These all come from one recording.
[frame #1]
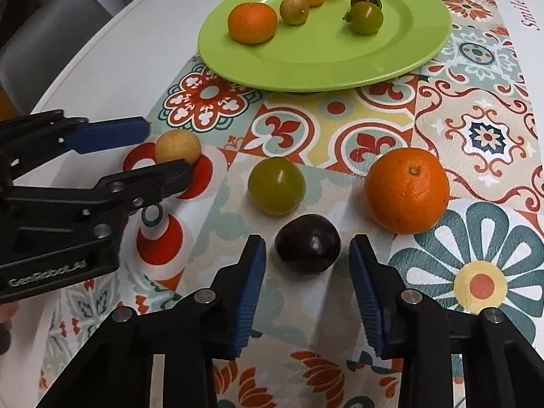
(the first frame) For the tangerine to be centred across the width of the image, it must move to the left.
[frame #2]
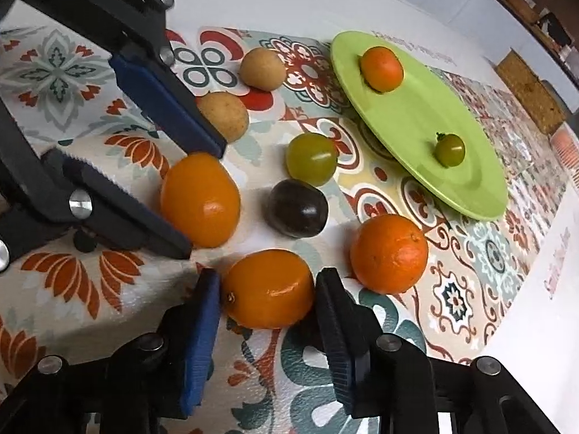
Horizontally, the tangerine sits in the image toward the right.
